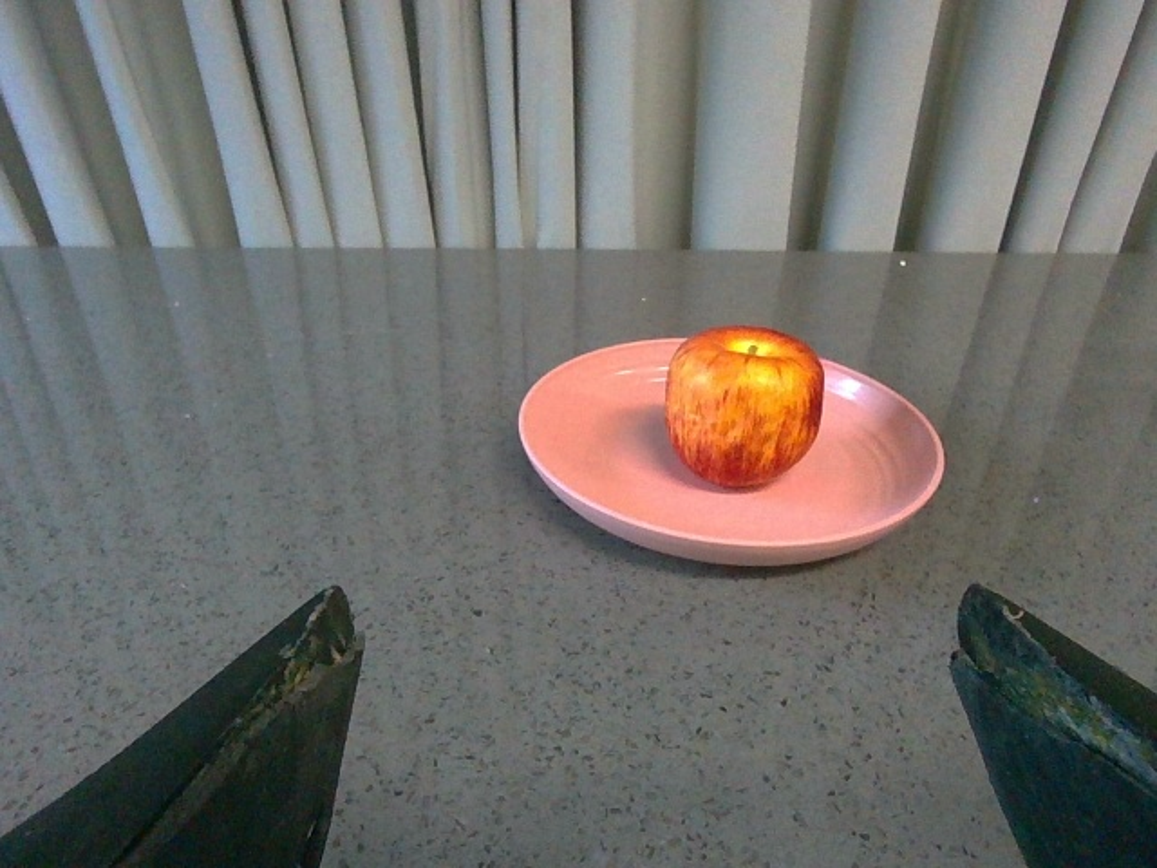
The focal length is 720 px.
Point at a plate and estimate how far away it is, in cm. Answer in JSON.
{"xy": [592, 429], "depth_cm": 37.3}
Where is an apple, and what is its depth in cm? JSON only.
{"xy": [745, 384], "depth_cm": 29.2}
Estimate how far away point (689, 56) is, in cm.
64.3
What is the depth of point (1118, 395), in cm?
43.7
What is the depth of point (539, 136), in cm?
64.6
